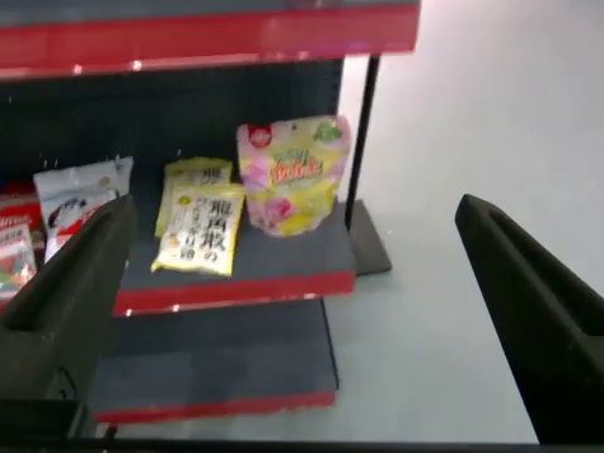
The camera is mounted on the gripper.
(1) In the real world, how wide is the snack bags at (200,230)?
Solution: Close to 11.7 cm.
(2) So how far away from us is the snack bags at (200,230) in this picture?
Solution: I'd say 71.5 cm.
